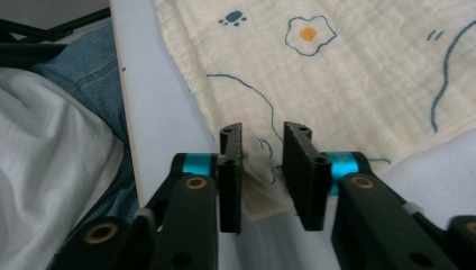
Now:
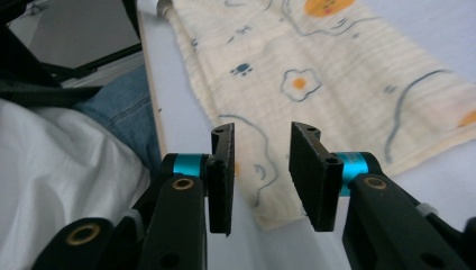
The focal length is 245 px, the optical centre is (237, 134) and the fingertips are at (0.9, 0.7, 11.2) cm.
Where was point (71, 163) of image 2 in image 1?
[19, 134]
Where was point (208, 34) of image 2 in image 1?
out of view
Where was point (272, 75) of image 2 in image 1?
[272, 25]
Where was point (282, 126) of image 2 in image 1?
[290, 88]
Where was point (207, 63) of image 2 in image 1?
[188, 11]
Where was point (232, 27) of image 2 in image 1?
out of view
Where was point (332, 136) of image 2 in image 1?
[356, 98]
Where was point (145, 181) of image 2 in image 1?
[117, 155]
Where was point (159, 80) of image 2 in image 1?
[126, 32]
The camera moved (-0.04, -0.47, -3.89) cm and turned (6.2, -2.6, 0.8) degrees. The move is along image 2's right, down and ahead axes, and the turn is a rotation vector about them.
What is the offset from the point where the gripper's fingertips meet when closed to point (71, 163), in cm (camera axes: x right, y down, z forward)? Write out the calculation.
Same point in image 1: (19, 134)
Lens distortion: small
Corrected for the turn = (19, 134) rotated by (-6.2, 2.6, -0.8) degrees = (37, 163)
Parallax in x = 37 - 71 = -34 px
Pixels from centre = 37 - 237 = -200 px
Depth = (focal length * move right - pixels from centre * move ahead) / parallax = (245 * (-0.04) - (-200) * (-3.89)) / (-34) = (-9.8 - 778) / (-34) = -787.8 / (-34) = 23.2 cm
Right of the camera: about -15.9 cm
Down from the camera: about 2.8 cm
From the fingertips = (right, down, depth) - fingertips = (-15.9, 2.8, 23.2) - (0.9, 0.7, 11.2) = (-16.8, 2.1, 12.0) cm
Between the fingers? no
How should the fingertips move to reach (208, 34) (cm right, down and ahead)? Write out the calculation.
Same point in image 1: out of view, so can't triangulate
Depth by eye: about 23.9 cm
Right of the camera = (x - centre x) * depth / focal length = (208 - 237) * 23.9 / 245 = -2.8 cm
Down from the camera = (y - centre y) * depth / focal length = (34 - 134) * 23.9 / 245 = -9.8 cm
From the fingertips = (right, down, depth) - fingertips = (-2.8, -9.8, 23.9) - (0.9, 0.7, 11.2) = (-3.7, -10.5, 12.7) cm
Between the fingers? no
